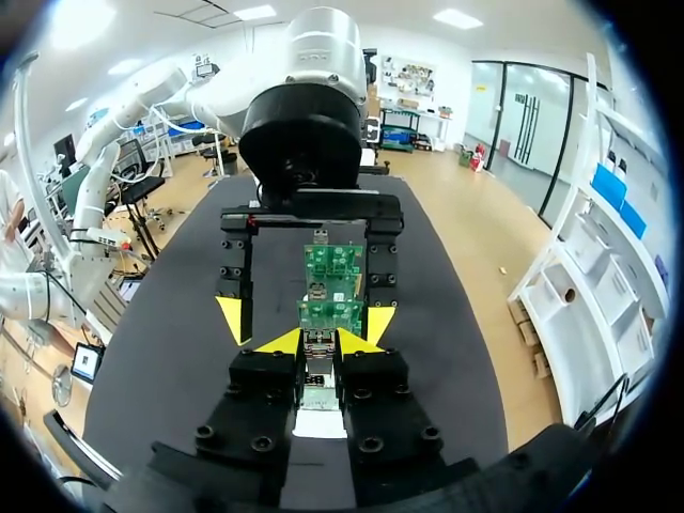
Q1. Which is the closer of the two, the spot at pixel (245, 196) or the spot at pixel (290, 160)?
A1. the spot at pixel (290, 160)

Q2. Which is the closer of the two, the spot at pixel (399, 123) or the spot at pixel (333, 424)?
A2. the spot at pixel (333, 424)

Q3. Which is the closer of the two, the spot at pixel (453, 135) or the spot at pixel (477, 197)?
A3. the spot at pixel (477, 197)

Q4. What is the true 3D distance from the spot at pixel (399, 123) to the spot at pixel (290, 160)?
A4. 4.16 m

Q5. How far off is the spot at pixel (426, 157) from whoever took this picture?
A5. 3.31 m

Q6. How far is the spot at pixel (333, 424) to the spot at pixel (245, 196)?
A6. 0.63 m

